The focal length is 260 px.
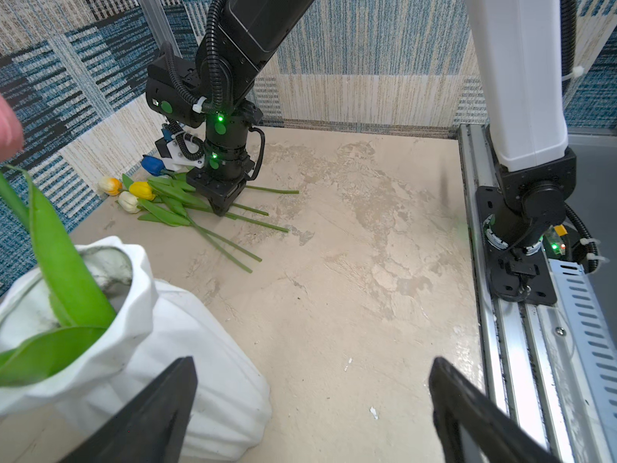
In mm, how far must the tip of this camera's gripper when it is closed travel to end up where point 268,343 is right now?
261

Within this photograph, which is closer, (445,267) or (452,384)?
(452,384)

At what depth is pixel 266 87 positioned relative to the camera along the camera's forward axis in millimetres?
672

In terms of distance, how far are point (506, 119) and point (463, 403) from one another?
27.6 cm

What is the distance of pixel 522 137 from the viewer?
258mm

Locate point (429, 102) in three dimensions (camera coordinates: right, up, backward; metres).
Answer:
(0.275, 0.273, -0.578)

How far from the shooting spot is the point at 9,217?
453 mm

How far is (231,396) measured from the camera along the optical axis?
18.9 centimetres

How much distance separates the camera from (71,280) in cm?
12.3

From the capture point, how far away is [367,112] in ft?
2.091

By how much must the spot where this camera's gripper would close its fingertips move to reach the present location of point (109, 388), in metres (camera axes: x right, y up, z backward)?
(-0.084, -0.014, -0.017)

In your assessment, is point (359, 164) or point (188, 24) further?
point (188, 24)

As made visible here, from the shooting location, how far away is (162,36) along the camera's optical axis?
0.644 meters

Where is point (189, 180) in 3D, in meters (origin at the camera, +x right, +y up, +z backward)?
(-0.179, 0.072, -0.388)

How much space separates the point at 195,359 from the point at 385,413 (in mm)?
224

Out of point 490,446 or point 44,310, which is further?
point 44,310

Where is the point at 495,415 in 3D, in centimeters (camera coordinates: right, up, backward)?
(4.8, -4.4, -6.7)

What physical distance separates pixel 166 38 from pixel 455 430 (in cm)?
86.6

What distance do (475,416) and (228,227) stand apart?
1.459 ft

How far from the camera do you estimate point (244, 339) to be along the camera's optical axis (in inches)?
13.49

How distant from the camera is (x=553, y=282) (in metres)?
0.342

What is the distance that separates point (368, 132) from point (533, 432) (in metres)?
0.601

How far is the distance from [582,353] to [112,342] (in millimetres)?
432

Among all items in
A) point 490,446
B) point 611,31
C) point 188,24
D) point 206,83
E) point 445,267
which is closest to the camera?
point 490,446

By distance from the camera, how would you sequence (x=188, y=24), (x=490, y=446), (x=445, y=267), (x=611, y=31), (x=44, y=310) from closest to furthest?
(x=490, y=446) → (x=44, y=310) → (x=445, y=267) → (x=611, y=31) → (x=188, y=24)

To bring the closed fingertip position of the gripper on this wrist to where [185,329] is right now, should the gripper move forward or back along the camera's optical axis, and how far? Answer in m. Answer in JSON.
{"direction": "forward", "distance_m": 0.047}

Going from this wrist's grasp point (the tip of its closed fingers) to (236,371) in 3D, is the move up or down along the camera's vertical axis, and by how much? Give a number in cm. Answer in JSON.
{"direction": "down", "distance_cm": 4.8}
